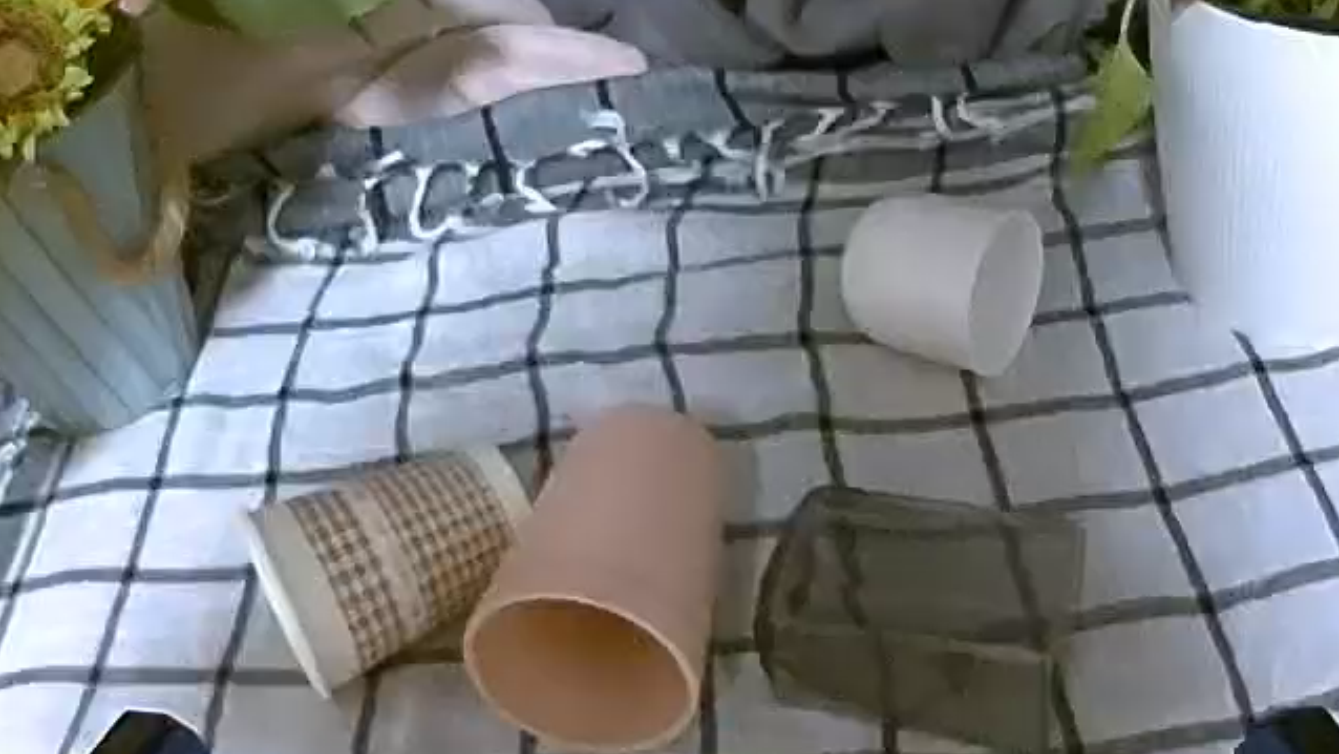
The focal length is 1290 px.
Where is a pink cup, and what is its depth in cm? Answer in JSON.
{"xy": [601, 532], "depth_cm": 39.8}
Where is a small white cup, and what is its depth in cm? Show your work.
Location: (939, 276)
Edge pixels: (841, 266), (1038, 299)
Apparent size = sqrt((1038 - 841)**2 + (299 - 266)**2) = 200 px
Real size ~ 8.3 cm
Distance from the camera = focal length * real size / apparent size = 1290 * 8.3 / 200 = 53.5 cm
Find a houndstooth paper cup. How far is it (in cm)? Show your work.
Location: (368, 561)
Edge pixels: (363, 473), (436, 629)
Apparent size = sqrt((436 - 363)**2 + (629 - 473)**2) = 172 px
Real size ~ 5.9 cm
Distance from the camera = focal length * real size / apparent size = 1290 * 5.9 / 172 = 44.3 cm
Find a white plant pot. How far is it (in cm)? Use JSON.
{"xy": [1302, 154], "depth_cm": 44.0}
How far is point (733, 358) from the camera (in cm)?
55.1
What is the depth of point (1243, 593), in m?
0.42
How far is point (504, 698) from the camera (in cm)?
40.5
